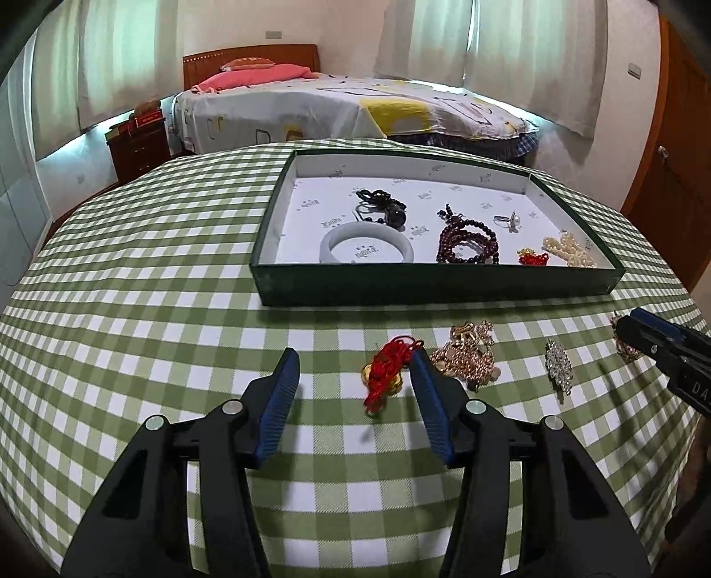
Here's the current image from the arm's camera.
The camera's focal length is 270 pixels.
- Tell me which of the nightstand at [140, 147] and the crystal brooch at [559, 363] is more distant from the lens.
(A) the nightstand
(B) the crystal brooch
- A
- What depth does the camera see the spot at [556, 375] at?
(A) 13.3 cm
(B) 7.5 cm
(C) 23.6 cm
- A
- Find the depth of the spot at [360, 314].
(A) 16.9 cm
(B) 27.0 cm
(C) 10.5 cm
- A
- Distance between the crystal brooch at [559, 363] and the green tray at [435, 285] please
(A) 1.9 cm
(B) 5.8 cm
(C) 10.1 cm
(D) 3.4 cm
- C
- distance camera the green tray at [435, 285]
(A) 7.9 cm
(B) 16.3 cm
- B
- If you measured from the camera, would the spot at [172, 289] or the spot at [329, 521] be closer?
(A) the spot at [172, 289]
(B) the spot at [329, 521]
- B
